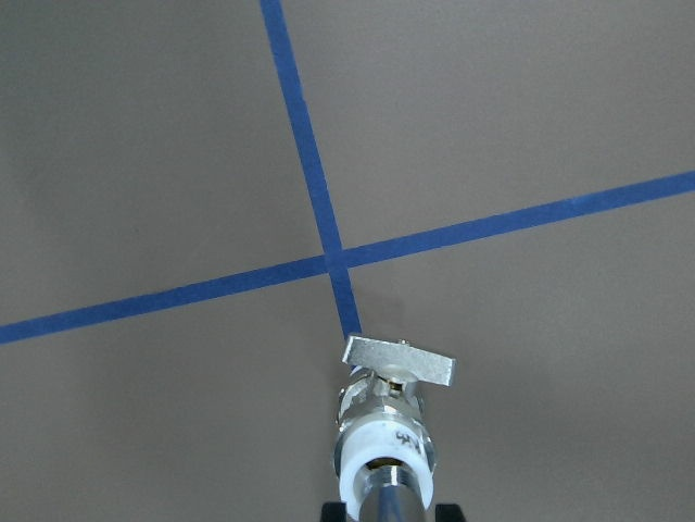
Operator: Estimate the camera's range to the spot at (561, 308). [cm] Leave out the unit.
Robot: 26.0
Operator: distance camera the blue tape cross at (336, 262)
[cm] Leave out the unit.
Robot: 26.2
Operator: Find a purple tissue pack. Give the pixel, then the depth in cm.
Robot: can't see any purple tissue pack
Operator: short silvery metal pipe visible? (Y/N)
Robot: Y
